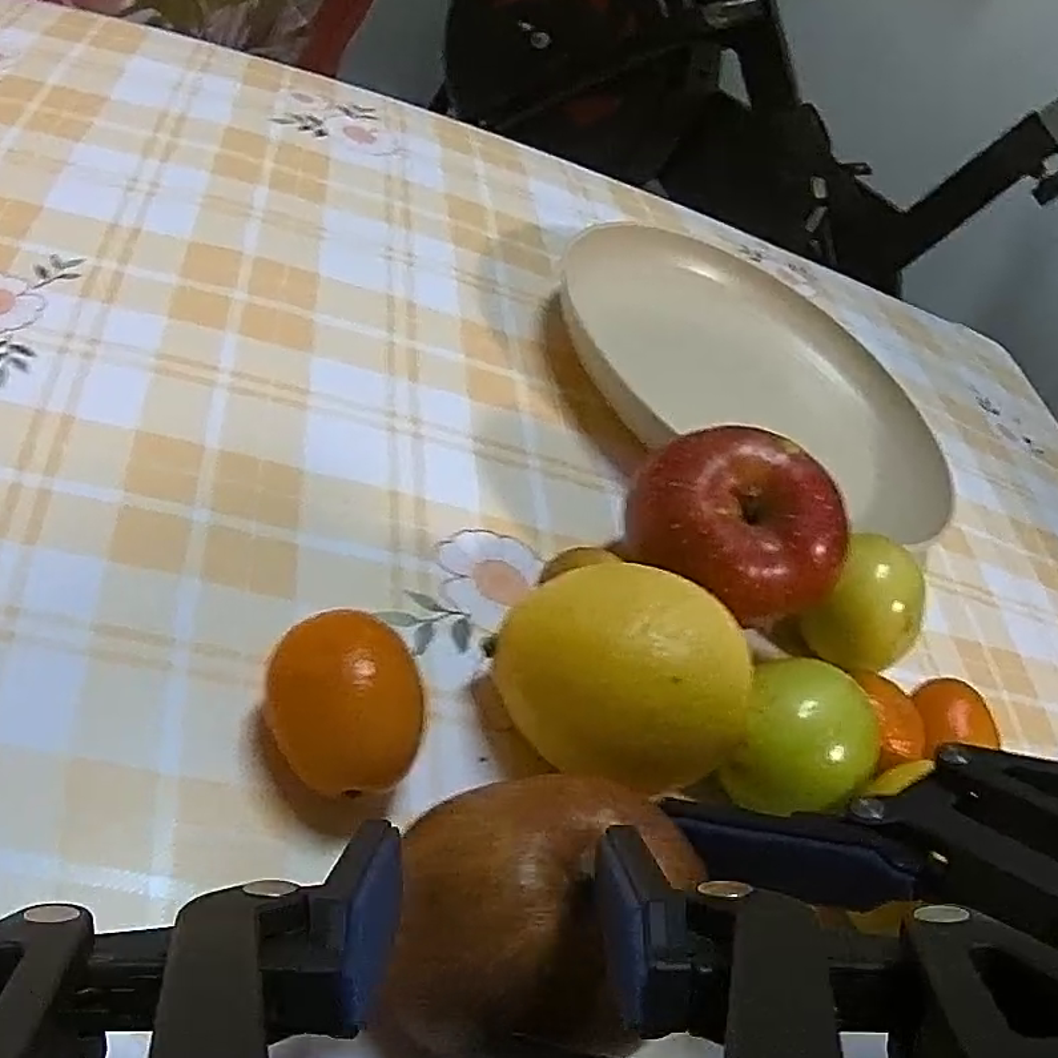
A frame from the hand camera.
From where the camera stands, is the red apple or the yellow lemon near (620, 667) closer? The yellow lemon.
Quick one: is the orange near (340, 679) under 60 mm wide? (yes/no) Yes.
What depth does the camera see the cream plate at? 421 mm.
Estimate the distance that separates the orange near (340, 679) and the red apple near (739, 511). 132 mm.
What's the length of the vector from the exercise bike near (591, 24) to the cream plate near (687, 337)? 1127 mm.
